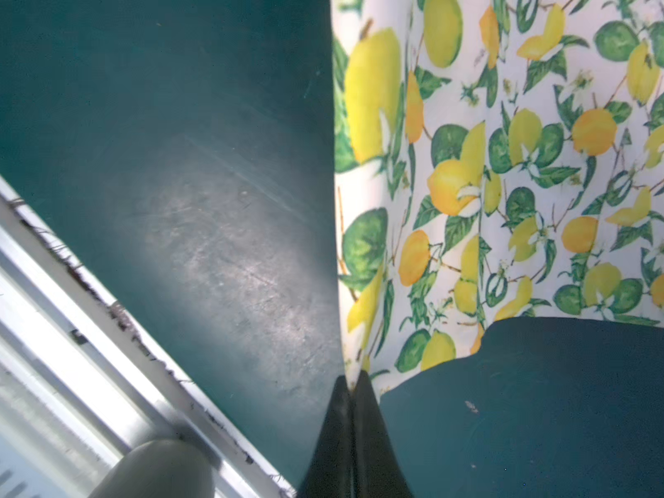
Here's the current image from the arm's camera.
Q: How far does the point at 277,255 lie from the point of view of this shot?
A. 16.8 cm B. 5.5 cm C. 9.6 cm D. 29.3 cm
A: A
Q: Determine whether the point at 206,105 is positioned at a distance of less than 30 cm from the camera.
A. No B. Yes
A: B
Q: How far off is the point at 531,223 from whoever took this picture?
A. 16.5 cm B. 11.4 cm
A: A
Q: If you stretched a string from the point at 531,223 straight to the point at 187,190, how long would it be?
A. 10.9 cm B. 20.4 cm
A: B
